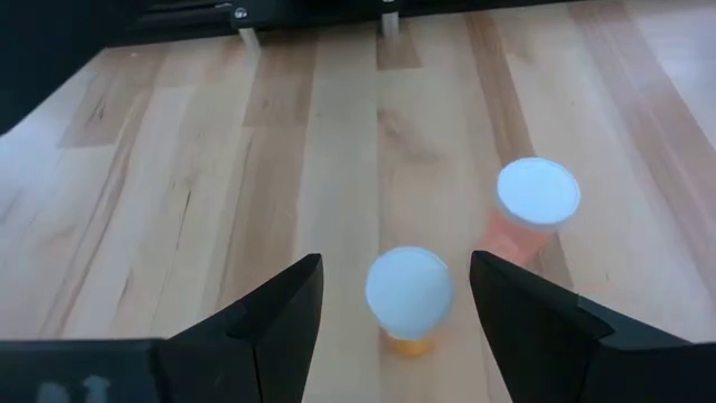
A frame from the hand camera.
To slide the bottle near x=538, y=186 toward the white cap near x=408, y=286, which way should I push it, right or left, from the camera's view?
left
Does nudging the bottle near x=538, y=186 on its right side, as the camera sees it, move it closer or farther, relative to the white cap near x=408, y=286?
closer
